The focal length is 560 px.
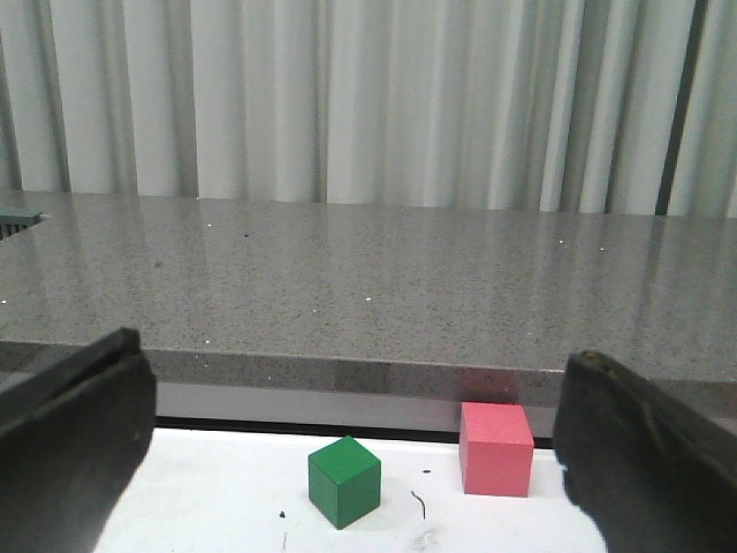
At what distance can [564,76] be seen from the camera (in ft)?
3.507

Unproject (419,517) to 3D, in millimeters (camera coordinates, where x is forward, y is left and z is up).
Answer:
(507, -45, -238)

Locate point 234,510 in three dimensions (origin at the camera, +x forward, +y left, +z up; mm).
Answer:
(511, 121, -234)

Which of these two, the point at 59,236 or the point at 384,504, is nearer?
the point at 384,504

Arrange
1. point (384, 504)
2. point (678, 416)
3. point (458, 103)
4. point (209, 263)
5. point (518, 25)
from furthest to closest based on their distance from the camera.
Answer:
point (458, 103)
point (518, 25)
point (209, 263)
point (384, 504)
point (678, 416)

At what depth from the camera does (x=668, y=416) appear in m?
0.074

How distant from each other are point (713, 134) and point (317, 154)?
784mm

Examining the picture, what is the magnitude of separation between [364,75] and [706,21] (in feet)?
2.044

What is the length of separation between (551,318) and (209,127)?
81.0 centimetres

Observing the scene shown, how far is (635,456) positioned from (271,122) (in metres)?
1.144

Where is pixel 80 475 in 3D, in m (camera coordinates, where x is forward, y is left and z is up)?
(0.079, 0.040, -0.031)

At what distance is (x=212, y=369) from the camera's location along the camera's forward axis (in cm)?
59.8

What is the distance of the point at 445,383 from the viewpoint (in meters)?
0.581

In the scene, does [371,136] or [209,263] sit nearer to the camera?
[209,263]

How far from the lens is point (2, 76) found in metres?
1.165

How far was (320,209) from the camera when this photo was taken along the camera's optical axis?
3.753 feet

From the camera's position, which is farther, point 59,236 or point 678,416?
point 59,236

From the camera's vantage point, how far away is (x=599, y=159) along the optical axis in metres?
1.126

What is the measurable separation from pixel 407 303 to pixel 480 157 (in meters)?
0.543

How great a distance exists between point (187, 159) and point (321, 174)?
293 mm

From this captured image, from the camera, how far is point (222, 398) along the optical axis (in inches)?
24.05

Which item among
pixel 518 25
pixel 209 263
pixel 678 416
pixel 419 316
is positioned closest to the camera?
pixel 678 416

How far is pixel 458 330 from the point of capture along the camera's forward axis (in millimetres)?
647
